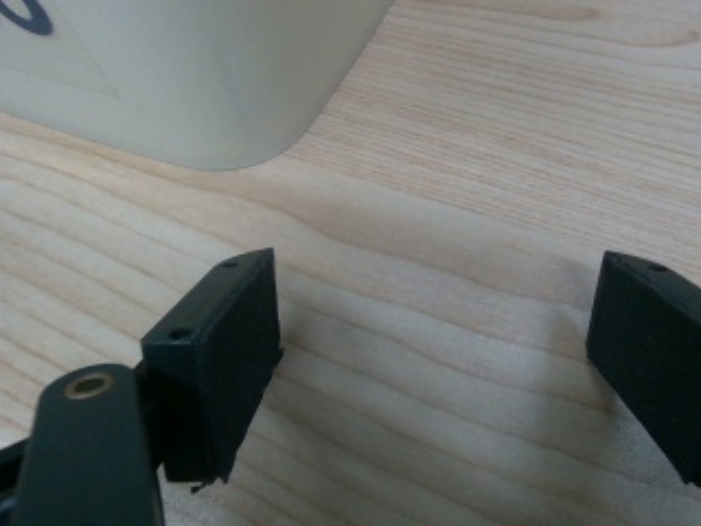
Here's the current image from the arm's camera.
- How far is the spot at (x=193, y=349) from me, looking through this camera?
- 6.3 centimeters.
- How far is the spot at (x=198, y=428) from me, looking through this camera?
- 6.6 centimeters.
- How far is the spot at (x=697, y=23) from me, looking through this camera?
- 15.0 centimeters.
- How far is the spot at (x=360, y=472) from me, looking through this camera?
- 9.3 centimeters.
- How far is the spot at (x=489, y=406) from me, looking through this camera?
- 9.7 centimeters.
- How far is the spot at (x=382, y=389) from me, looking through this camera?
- 10.1 centimeters.
